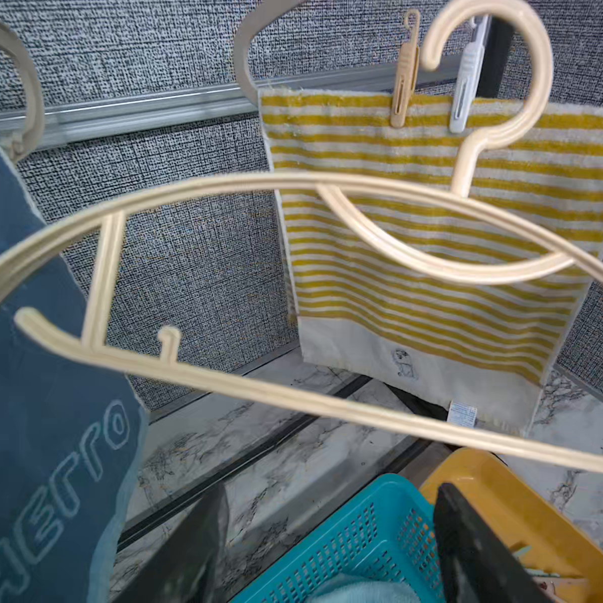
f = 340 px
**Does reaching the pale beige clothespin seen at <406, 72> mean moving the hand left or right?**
right

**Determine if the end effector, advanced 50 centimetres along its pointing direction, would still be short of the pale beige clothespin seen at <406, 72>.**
nope

